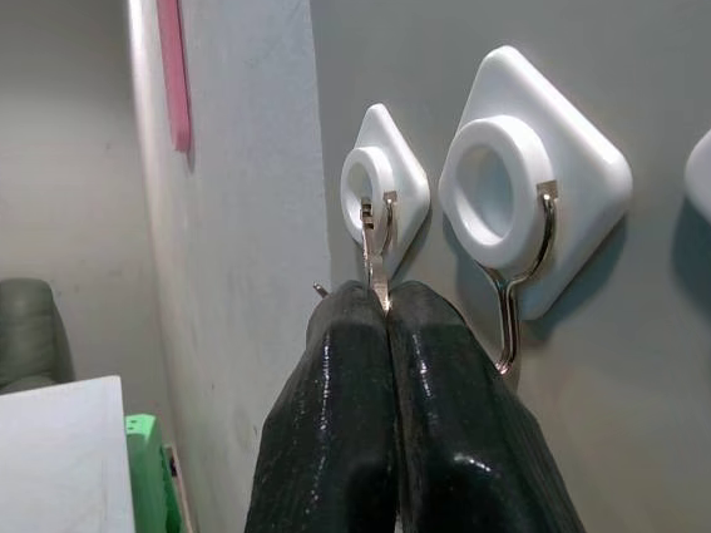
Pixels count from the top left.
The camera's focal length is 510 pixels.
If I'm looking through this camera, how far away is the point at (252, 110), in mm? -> 299 mm
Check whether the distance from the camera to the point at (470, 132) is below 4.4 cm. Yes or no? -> No
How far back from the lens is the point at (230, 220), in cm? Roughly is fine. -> 41 cm
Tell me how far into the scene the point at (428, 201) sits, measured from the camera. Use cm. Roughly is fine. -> 13 cm
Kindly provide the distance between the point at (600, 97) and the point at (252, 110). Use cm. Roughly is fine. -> 25 cm
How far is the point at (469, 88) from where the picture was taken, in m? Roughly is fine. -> 0.11 m
